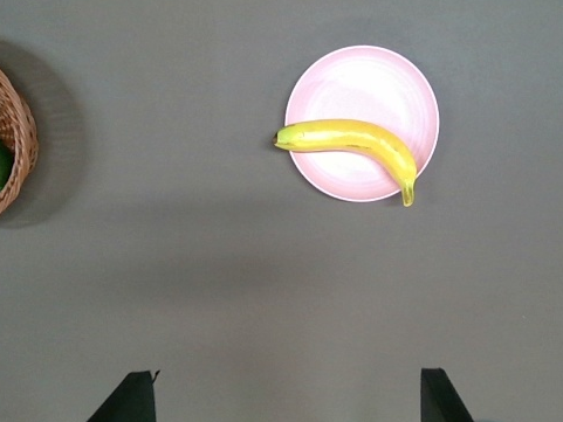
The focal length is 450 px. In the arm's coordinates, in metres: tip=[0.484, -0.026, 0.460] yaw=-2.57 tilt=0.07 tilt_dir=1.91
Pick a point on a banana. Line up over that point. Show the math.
Banana: pixel (334, 135)
Where the gripper would land: (311, 195)
Error right in the picture ≈ 0.029 m
Error up in the picture ≈ 0.082 m
Picture right, in the arm's axes = (cos(yaw), sin(yaw)) = (cos(-2.57), sin(-2.57)) = (-0.841, -0.541)
Picture up, in the arm's axes = (-sin(yaw), cos(yaw)) = (0.541, -0.841)
Move = error right × picture right + error up × picture up = 0.029 × (-0.841, -0.541) + 0.082 × (0.541, -0.841) = (0.020, -0.085) m
Target = tip + move = (0.484, -0.026) + (0.020, -0.085) = (0.504, -0.111) m
Distance to move = √(0.020² + (-0.085)²) = 0.087 m
Lined up already (within 0.02 m)? 0.087 ≥ 0.02, so no
